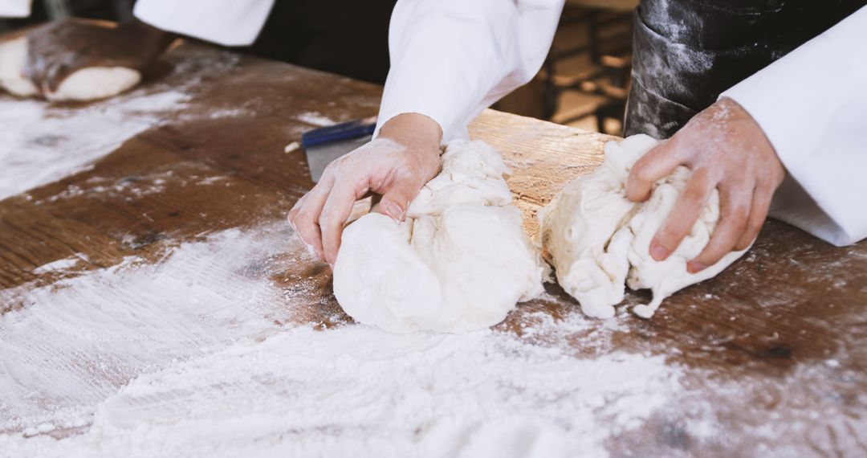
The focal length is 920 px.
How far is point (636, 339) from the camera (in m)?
0.762
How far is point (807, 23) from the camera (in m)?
0.952
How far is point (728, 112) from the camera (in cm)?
78.9
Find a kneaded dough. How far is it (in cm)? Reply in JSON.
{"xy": [622, 235], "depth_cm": 79.8}
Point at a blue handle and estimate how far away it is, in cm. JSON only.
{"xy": [339, 132], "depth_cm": 115.0}
